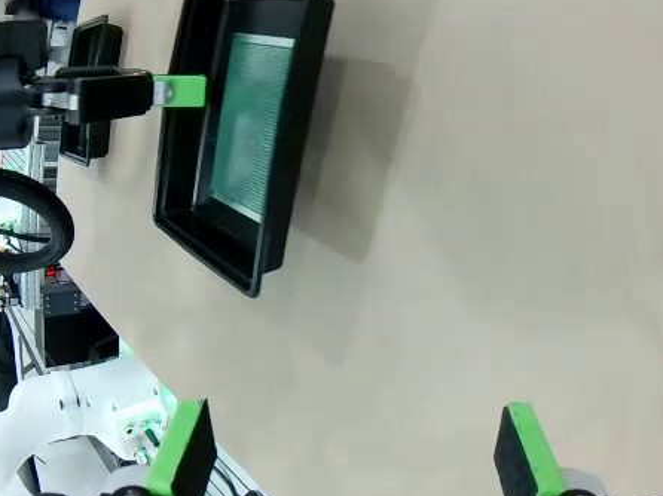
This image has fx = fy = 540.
[request] Give the depth of the point at (625,443) relative to the camera. In mm, please.
[reply] 213 mm
[request] Could you estimate how far the point at (198,327) is from the camera in mm?
[reply] 481 mm
[request] I'd like to know the distance between the point at (385,155) and the point at (446,3). In mm, please.
[reply] 96 mm
